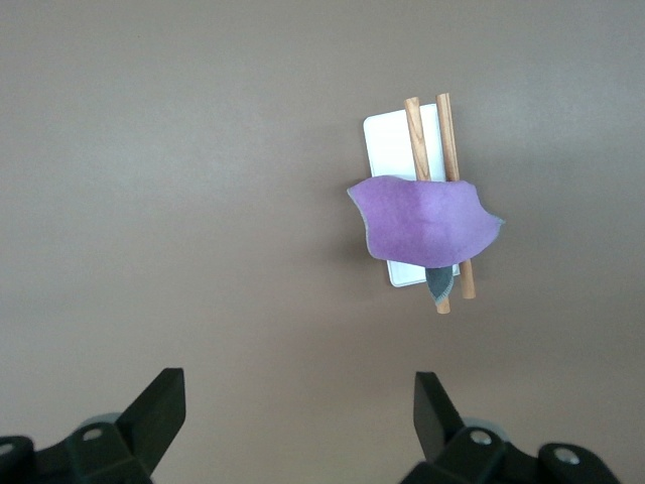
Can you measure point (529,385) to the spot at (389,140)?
Estimated: 442 millimetres.

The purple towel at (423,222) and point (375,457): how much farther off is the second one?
212 millimetres farther.

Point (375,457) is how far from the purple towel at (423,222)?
Just about 427 millimetres.

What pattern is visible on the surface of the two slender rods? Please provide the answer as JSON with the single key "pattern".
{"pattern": "wood grain"}

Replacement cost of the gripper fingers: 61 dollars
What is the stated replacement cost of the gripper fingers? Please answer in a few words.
61 dollars

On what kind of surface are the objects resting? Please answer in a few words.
A plain, smooth greyish-beige surface

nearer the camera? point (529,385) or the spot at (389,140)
The spot at (389,140), by the look of it.

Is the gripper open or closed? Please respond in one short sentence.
The gripper is open.

